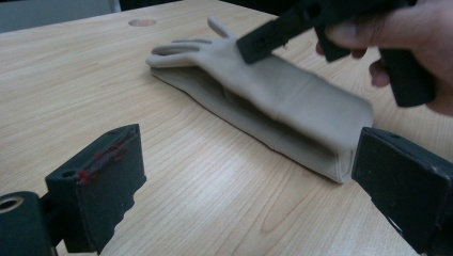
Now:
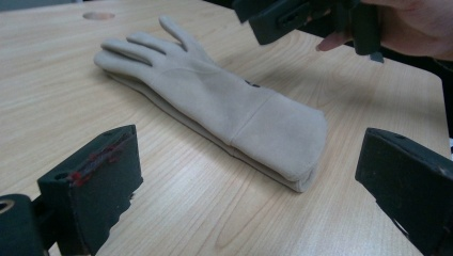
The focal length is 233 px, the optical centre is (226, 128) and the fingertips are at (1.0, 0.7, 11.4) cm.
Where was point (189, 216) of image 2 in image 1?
[236, 202]
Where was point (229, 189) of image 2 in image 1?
[271, 181]
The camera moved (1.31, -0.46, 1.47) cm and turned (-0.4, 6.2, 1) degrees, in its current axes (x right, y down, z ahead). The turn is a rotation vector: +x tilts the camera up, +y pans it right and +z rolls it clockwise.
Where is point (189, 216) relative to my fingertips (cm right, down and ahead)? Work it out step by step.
Match in image 1: (236, 202)
Lens distortion: small
Without the rotation = (236, 202) rotated by (0.4, -6.2, -1) degrees = (212, 200)
Shift in x = 212 - 189 = 23 px
Pixels from centre = 212 - 226 = -14 px
Depth = (focal length * move right - pixels from centre * move ahead) / shift = (233 * 1.31 - (-14) * 1.47) / 23 = (305.23 - (-20.58)) / 23 = 325.81 / 23 = 14.2 cm
Right of the camera = (x - centre x) * depth / focal length = (189 - 226) * 14.2 / 233 = -2.3 cm
Down from the camera = (y - centre y) * depth / focal length = (216 - 128) * 14.2 / 233 = 5.4 cm
From the fingertips = (right, down, depth) - fingertips = (-2.3, 5.4, 14.2) - (1.0, 0.7, 11.4) = (-3.3, 4.7, 2.8) cm
Is that point where the fingertips would close? no
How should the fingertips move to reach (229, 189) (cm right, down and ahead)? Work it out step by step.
Match in image 1: (271, 181)
Lens distortion: small
Without the rotation = (271, 181) rotated by (0.4, -6.2, -1) degrees = (246, 178)
Shift in x = 246 - 229 = 17 px
Pixels from centre = 246 - 226 = 20 px
Depth = (focal length * move right - pixels from centre * move ahead) / shift = (233 * 1.31 - 20 * 1.47) / 17 = (305.23 - 29.4) / 17 = 275.83 / 17 = 16.2 cm
Right of the camera = (x - centre x) * depth / focal length = (229 - 226) * 16.2 / 233 = 0.2 cm
Down from the camera = (y - centre y) * depth / focal length = (189 - 128) * 16.2 / 233 = 4.2 cm
From the fingertips = (right, down, depth) - fingertips = (0.2, 4.2, 16.2) - (1.0, 0.7, 11.4) = (-0.8, 3.5, 4.8) cm
Is that point where the fingertips would close? no
